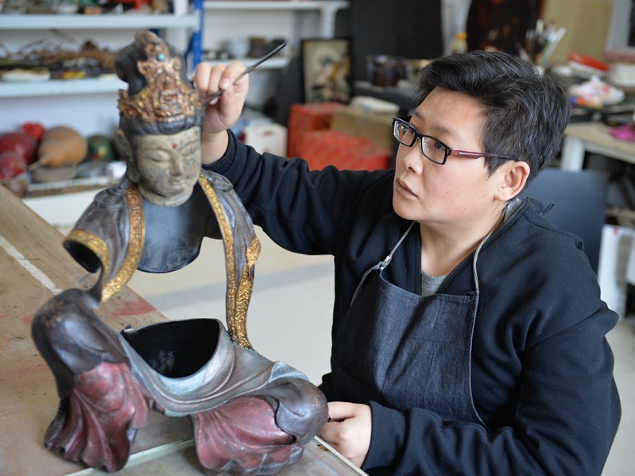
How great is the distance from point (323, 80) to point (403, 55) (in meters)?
0.61

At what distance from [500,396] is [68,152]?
119 inches

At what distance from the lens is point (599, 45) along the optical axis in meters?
4.93

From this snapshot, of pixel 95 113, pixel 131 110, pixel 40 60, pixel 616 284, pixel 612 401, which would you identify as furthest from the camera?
pixel 95 113

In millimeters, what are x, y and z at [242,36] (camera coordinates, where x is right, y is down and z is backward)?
(-493, -1326, -4866)

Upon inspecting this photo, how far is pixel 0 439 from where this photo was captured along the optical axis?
0.99 m

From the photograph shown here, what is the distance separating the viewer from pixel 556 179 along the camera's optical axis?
249cm

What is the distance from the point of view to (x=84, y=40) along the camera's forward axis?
4092 mm

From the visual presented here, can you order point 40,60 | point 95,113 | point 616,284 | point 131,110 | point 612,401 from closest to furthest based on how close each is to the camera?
point 131,110 → point 612,401 → point 616,284 → point 40,60 → point 95,113

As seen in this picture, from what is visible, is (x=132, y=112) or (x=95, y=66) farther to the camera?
(x=95, y=66)

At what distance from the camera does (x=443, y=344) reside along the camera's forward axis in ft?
4.05

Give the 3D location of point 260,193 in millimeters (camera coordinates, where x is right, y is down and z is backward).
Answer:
(-110, -85, -1416)

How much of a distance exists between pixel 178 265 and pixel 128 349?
20 centimetres

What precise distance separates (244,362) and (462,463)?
0.39m

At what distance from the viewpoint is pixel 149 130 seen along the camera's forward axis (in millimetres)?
899

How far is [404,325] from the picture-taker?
1.27 metres

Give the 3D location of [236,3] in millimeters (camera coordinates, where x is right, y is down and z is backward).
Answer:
(-483, -1396, -4394)

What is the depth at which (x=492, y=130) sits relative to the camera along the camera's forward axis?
1165 mm

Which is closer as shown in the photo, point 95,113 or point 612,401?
point 612,401

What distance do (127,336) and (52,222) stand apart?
2709 mm

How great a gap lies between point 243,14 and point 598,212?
9.92 ft

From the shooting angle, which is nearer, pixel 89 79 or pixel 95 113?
pixel 89 79

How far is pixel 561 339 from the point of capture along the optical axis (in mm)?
1154
